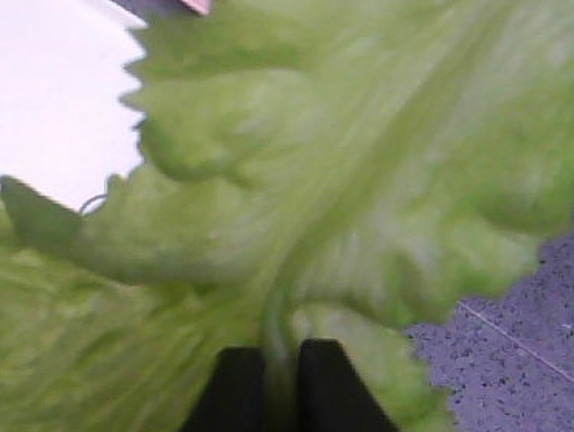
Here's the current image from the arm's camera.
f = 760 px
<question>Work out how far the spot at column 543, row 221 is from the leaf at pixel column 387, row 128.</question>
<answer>2.8 cm</answer>
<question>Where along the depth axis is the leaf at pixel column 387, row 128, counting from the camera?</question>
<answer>11.6 cm</answer>
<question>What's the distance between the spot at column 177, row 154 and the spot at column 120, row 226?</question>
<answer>1.5 cm</answer>
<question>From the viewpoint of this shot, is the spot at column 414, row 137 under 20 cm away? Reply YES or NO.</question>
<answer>YES</answer>
